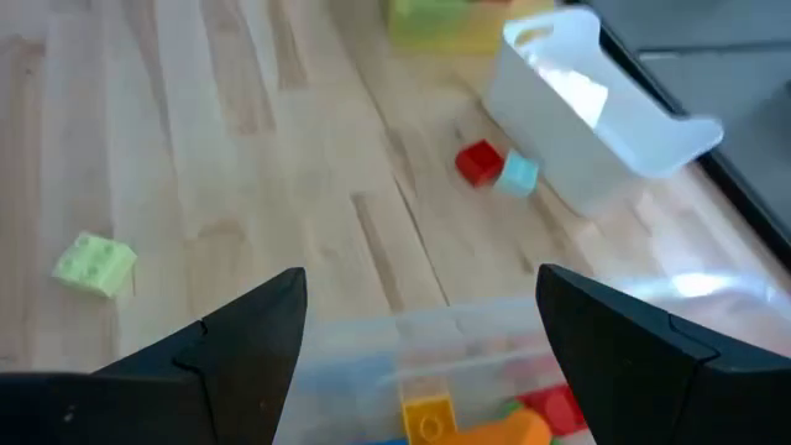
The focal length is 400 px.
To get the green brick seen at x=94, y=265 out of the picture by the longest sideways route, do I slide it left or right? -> right
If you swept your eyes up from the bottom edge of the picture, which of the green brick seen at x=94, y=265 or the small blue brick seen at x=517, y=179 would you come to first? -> the green brick
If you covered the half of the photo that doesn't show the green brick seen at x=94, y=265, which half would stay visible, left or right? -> left
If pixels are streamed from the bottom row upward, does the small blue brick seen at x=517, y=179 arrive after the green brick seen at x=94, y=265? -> yes
